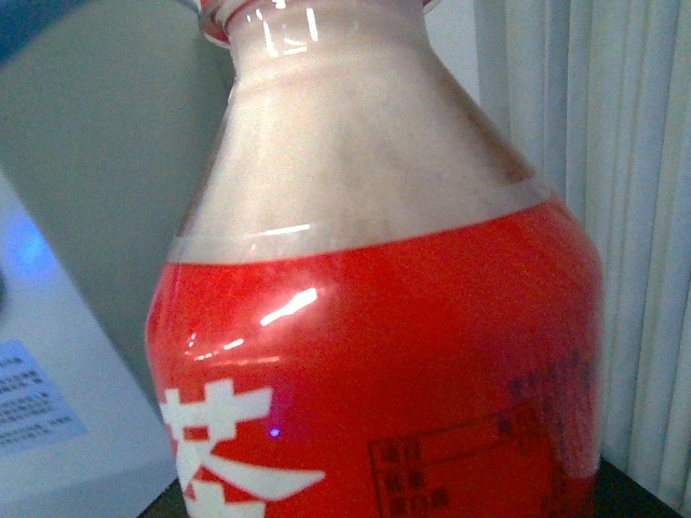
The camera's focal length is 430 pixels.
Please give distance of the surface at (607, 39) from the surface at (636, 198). 15.9 cm
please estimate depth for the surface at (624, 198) 46.0 cm
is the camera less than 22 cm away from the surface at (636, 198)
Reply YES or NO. NO
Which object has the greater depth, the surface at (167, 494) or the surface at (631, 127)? The surface at (631, 127)
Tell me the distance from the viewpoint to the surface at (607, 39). 40.5 cm
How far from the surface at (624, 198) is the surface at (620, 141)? 6.4 cm
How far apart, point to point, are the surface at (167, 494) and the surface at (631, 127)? 48.7 cm
